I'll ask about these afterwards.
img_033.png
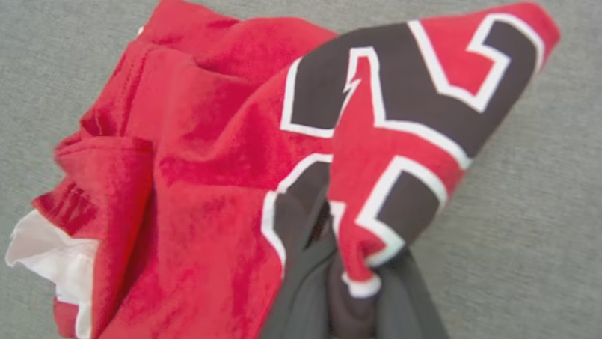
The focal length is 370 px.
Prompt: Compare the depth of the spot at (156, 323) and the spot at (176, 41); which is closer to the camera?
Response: The spot at (156, 323)

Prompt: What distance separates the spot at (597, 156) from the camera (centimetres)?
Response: 15.8 centimetres

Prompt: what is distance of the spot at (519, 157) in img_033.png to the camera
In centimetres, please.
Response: 16.6 centimetres

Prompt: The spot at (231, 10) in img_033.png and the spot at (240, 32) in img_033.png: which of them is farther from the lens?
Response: The spot at (231, 10) in img_033.png

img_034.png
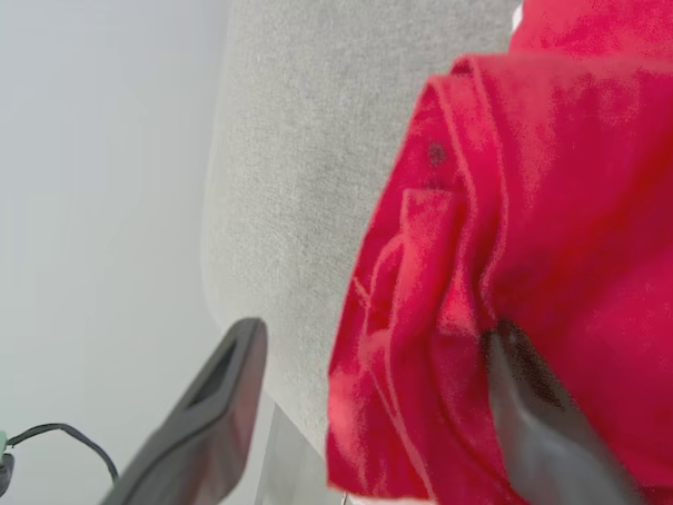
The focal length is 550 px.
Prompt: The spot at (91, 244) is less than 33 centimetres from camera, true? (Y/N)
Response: N

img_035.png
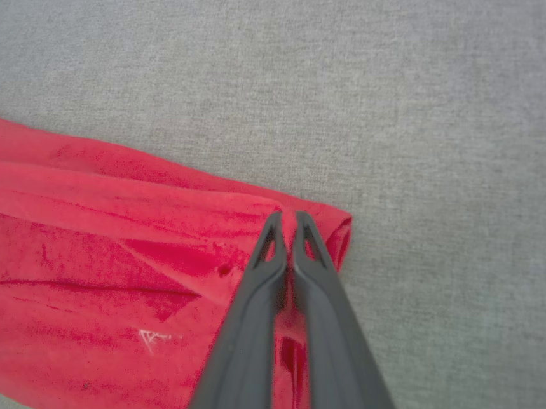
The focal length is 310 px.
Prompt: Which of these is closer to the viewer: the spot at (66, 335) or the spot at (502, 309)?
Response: The spot at (502, 309)

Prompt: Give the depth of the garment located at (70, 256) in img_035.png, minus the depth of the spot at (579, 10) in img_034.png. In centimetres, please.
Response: 5.0 centimetres

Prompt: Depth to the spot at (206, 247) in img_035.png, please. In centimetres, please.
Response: 15.6 centimetres

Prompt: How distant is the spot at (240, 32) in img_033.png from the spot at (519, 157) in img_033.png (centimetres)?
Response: 15.3 centimetres

